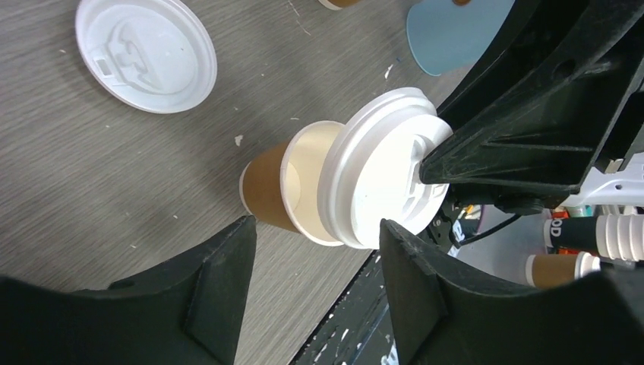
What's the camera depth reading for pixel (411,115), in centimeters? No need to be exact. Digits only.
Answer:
16
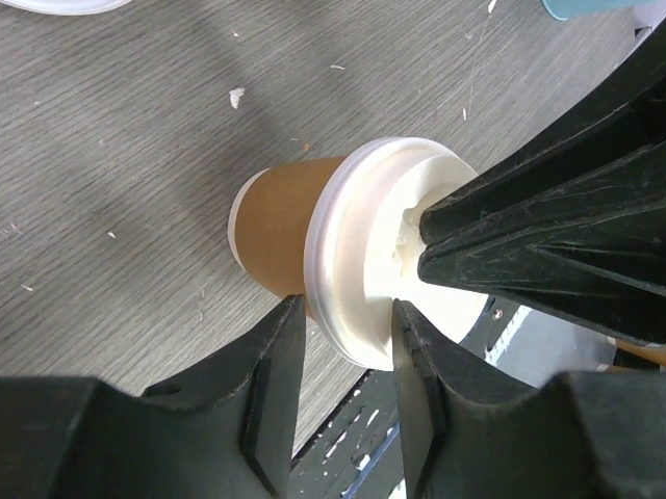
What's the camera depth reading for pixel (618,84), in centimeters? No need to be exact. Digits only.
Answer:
12
